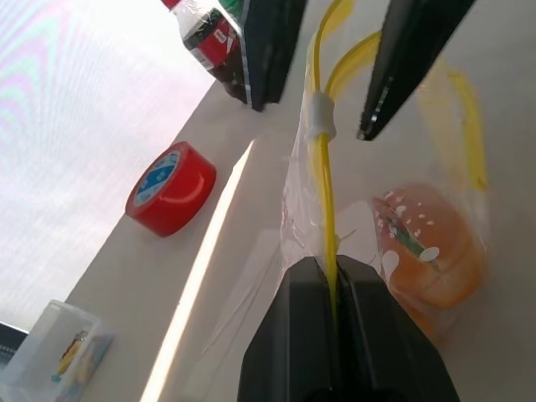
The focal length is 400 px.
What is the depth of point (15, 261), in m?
0.736
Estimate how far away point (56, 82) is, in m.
0.738
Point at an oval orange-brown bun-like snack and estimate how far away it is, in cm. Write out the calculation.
Pixel: (433, 260)
Edge pixels: (382, 255), (475, 237)
Apparent size = √((475 - 382)² + (255 - 237)²) = 95 px
Real size ≈ 4.0 cm
Depth = focal length × real size / apparent size = 400 × 4.0 / 95 = 16.8 cm
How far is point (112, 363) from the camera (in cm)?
37.8
